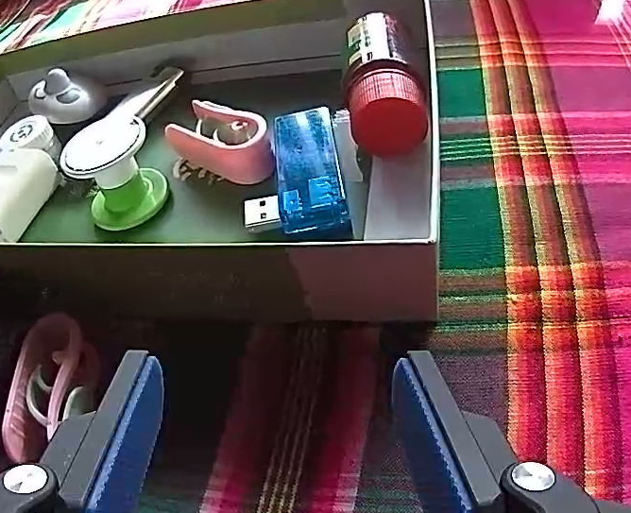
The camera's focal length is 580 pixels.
Which one is farther, camera-wise: point (59, 83) or point (256, 470)?
point (59, 83)
I'm wondering how far point (59, 83) is from point (361, 502). Measure in mm. Number only.
237
How far into the scene is point (342, 128), counting from the camera? Measure in mm. Number only.
227
Can you tell how far point (117, 500) is from the camera? Measure in mm. Number only.
82
Which is farther away in this picture, point (66, 223) or point (361, 502)?
point (66, 223)
depth of point (354, 194)
Measure in mm. Number only.
205
